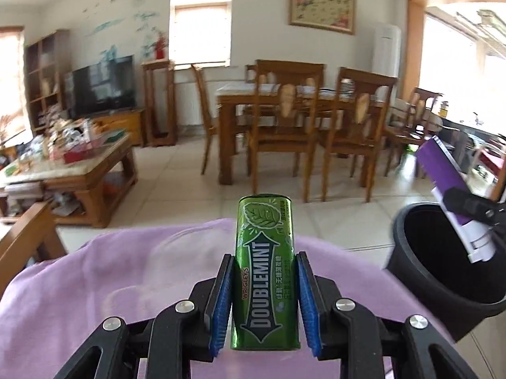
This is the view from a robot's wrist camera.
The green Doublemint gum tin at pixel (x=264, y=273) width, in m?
About 0.027 m.
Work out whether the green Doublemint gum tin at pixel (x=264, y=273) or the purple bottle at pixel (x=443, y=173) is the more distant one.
The purple bottle.
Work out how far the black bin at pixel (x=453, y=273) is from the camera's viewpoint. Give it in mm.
About 440 mm.
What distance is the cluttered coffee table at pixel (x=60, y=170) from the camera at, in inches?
About 49.5 in.
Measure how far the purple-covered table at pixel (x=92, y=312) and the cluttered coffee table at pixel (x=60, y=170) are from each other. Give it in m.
About 1.642 m.
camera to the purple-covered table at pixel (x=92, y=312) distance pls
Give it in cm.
About 21.8 cm.
